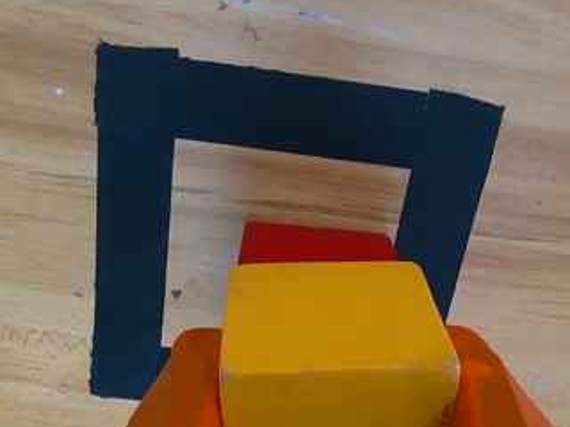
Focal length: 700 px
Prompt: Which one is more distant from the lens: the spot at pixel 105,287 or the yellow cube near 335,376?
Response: The spot at pixel 105,287.

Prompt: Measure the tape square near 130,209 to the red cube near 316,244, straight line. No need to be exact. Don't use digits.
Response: Five centimetres.

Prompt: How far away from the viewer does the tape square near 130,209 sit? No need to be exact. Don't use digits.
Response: Nineteen centimetres.

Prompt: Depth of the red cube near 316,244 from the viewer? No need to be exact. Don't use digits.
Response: Eighteen centimetres.

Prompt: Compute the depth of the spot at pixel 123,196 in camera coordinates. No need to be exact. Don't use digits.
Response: Nineteen centimetres.

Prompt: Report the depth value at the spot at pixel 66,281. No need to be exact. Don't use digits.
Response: Twenty centimetres.

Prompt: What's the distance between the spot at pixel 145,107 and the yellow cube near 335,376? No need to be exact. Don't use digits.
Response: Ten centimetres.

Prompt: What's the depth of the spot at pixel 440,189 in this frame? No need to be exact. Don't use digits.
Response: Nineteen centimetres.

